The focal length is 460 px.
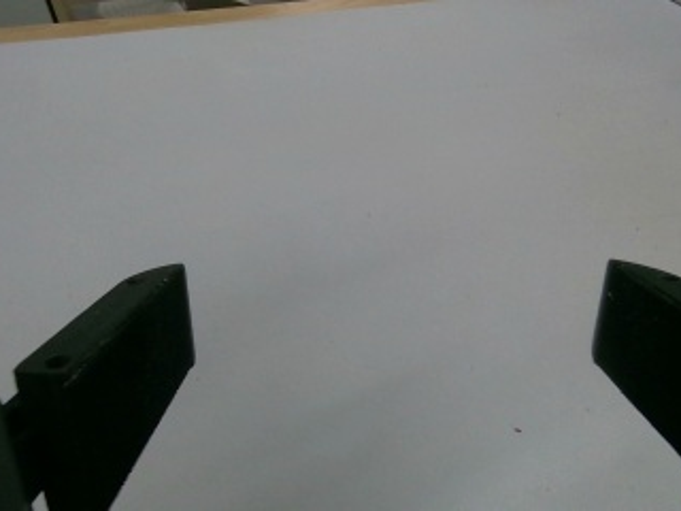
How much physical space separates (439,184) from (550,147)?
0.088m

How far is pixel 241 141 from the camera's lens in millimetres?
276

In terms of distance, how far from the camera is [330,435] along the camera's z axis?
0.156m

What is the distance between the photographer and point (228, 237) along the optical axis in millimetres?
219

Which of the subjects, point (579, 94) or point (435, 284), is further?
point (579, 94)

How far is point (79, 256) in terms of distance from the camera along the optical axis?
206 mm

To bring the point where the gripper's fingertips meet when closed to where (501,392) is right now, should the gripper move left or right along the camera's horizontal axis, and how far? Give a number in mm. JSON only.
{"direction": "right", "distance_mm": 49}

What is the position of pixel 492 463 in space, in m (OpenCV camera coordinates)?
(0.050, 0.069, 0.151)

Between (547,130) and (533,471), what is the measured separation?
23.0cm

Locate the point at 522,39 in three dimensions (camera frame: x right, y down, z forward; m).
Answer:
(0.166, -0.197, 0.418)

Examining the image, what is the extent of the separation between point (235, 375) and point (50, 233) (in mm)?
121

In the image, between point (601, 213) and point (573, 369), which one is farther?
point (601, 213)

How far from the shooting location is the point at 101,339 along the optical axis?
0.223ft

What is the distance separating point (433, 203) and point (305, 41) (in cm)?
22.1

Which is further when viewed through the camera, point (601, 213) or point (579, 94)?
point (579, 94)

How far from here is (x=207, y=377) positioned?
16.8 centimetres

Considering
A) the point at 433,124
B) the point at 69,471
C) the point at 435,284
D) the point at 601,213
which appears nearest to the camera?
the point at 69,471

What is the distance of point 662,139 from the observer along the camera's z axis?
306 mm

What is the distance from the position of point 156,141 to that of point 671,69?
41.9cm

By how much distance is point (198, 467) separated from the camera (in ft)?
0.479

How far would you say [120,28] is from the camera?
0.413m

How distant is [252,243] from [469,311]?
103 mm

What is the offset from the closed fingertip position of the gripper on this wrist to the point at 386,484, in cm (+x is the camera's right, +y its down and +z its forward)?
(0.4, 6.5, 3.2)

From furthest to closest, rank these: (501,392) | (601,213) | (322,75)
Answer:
(322,75)
(601,213)
(501,392)

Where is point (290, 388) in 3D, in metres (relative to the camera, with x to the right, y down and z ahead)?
(-0.018, 0.048, 0.167)

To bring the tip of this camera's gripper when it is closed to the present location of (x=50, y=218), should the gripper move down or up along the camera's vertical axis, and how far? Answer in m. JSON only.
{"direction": "up", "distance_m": 0.026}

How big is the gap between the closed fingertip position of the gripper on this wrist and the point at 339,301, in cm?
8.4
